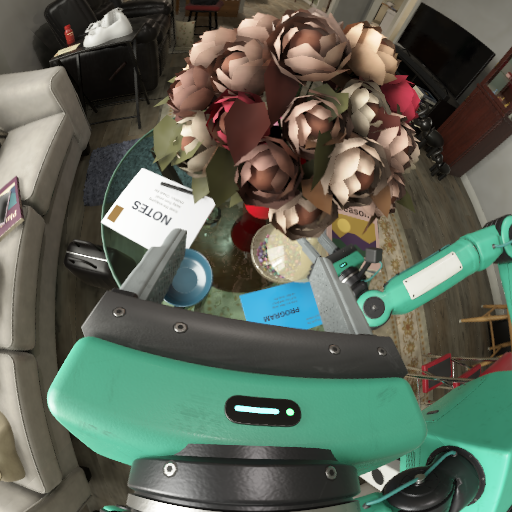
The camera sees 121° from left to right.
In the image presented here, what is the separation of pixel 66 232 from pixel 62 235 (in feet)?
0.098

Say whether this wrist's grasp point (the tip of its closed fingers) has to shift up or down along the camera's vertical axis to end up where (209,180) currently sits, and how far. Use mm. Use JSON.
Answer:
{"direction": "up", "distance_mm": 88}

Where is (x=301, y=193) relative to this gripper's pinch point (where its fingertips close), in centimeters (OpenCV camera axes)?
(6.3, -8.1, 14.0)

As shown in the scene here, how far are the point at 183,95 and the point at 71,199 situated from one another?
128.5cm

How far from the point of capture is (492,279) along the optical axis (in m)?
1.488

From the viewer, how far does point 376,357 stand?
7.3cm

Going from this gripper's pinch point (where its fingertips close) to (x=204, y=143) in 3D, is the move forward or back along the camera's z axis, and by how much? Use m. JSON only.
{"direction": "forward", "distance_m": 0.118}

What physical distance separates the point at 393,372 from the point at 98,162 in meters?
1.626

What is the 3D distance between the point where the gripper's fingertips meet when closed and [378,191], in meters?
0.208

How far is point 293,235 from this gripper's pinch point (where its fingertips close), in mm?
222

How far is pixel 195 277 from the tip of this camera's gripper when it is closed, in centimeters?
44.3

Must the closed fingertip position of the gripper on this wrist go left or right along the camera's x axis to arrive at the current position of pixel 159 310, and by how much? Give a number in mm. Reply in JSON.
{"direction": "left", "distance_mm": 28}

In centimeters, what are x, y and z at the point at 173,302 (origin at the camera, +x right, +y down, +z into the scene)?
(-18.8, 10.6, 52.2)

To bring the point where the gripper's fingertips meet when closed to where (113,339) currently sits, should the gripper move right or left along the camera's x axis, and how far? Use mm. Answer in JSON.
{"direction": "left", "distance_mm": 37}

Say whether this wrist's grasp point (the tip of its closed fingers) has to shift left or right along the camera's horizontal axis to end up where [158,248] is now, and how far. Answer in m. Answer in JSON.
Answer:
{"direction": "left", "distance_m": 0.051}

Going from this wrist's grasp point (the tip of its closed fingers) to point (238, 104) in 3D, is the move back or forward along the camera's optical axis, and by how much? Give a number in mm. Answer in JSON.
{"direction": "forward", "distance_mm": 45}

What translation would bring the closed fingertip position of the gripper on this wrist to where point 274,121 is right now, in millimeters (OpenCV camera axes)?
(25, -155, 84)

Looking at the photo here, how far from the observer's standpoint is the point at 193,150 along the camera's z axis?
28.6cm

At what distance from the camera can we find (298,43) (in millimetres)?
185

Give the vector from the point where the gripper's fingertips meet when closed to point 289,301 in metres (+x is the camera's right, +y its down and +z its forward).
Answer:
(0.089, 0.116, 0.442)
